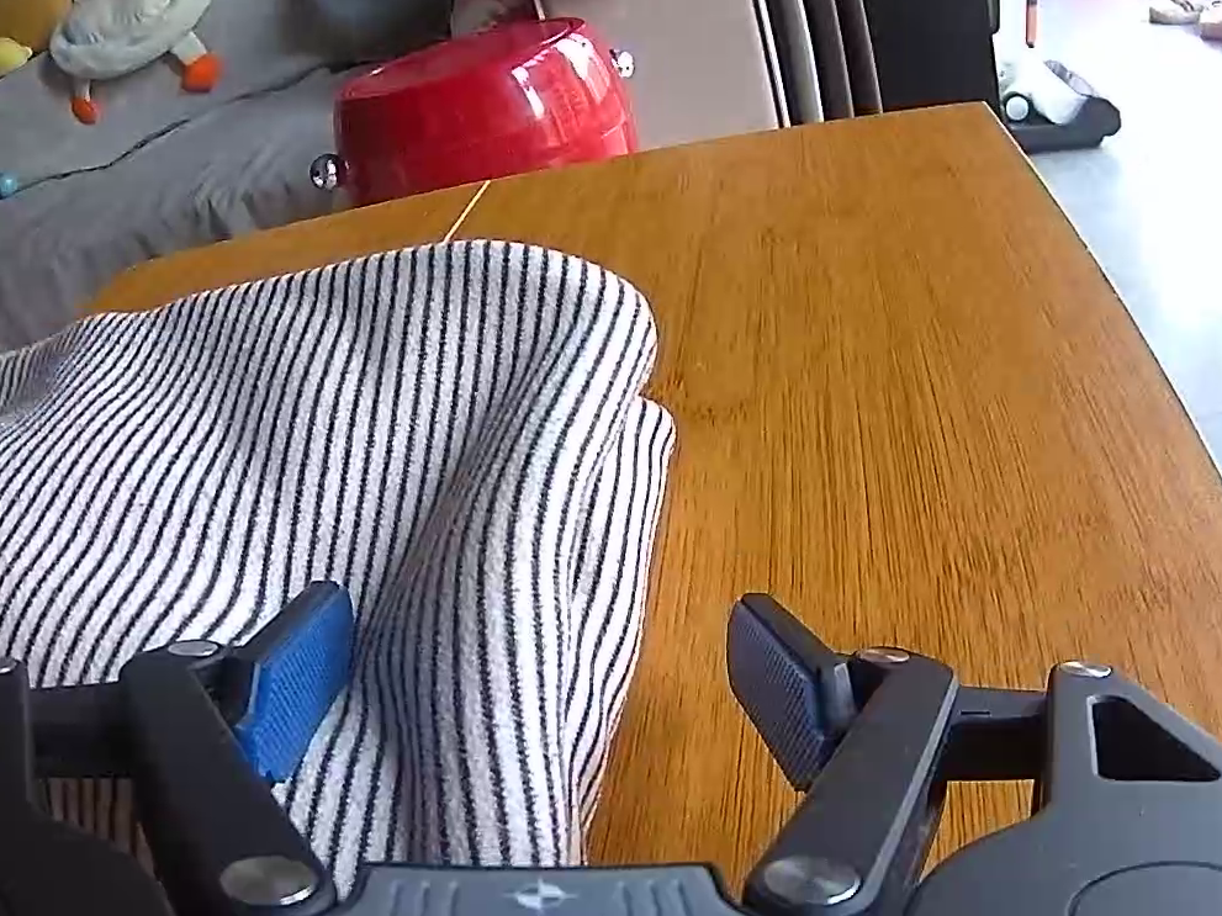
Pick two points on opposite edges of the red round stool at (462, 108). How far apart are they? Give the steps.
Actual span ≈ 23.8 cm
Edges: (335, 132), (623, 78)
Span in the image = √((623 - 335)² + (132 - 78)²) = 293 px
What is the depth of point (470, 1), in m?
1.02
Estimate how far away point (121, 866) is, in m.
0.06
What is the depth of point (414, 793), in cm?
11.8
